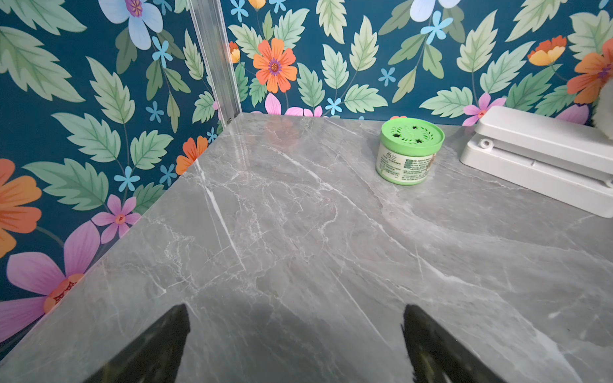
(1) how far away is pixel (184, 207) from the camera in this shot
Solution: 26.1 cm
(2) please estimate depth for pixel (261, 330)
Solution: 16.5 cm
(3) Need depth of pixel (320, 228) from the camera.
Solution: 23.0 cm
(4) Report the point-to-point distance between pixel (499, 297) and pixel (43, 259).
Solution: 41.6 cm
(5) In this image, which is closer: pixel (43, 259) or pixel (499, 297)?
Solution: pixel (499, 297)
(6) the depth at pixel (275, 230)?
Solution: 23.1 cm
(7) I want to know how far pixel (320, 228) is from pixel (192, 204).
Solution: 15.7 cm
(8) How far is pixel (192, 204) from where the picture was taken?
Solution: 26.5 cm
